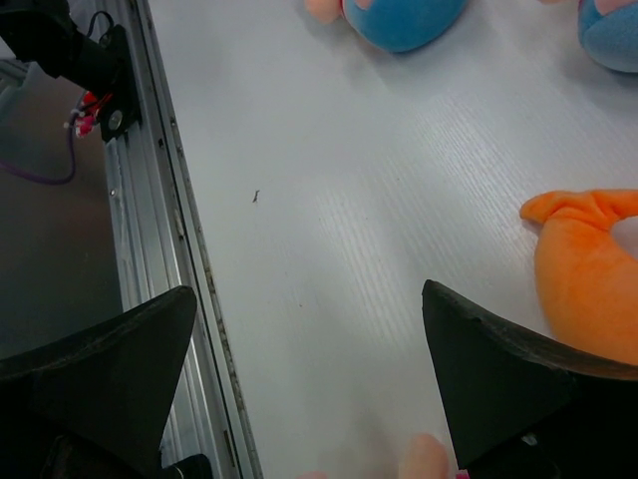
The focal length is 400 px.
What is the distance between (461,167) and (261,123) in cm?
20.3

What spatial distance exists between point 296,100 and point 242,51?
0.115 m

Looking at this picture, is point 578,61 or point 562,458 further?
point 578,61

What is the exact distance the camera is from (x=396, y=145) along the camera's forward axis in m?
0.302

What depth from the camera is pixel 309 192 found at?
334mm

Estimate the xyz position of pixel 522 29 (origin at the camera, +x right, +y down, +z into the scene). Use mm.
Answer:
(140, -148, 271)

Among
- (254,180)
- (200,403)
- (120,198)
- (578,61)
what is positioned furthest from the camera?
(120,198)

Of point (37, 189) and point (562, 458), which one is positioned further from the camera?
point (37, 189)

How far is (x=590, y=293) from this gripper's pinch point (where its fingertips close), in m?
0.130

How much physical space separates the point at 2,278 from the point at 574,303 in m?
0.725

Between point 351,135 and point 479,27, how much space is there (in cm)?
12.2

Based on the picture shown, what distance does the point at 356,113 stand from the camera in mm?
328

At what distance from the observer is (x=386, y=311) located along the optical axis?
274 millimetres

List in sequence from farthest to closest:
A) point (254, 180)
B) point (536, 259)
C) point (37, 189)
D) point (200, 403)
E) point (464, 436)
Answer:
1. point (37, 189)
2. point (254, 180)
3. point (200, 403)
4. point (536, 259)
5. point (464, 436)

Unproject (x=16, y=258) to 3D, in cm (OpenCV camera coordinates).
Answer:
(-45.6, 2.5, 58.3)

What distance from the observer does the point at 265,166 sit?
368 millimetres

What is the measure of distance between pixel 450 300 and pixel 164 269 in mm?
352

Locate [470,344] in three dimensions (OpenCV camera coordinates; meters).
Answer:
(0.038, 0.026, 0.100)

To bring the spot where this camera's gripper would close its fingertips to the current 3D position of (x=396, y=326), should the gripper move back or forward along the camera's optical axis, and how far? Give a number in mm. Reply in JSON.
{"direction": "forward", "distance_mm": 119}

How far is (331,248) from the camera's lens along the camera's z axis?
310mm

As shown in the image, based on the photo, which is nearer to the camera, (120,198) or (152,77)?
(120,198)

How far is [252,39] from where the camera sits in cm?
42.4

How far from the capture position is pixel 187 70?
1.558 ft

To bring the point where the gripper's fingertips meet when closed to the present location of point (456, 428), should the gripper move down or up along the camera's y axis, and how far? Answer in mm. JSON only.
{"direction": "down", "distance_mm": 34}

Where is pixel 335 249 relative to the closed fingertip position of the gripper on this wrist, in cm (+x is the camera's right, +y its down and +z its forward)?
(1.6, -1.3, 15.8)

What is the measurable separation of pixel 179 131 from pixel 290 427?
0.344 m

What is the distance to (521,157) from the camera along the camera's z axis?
0.252 metres
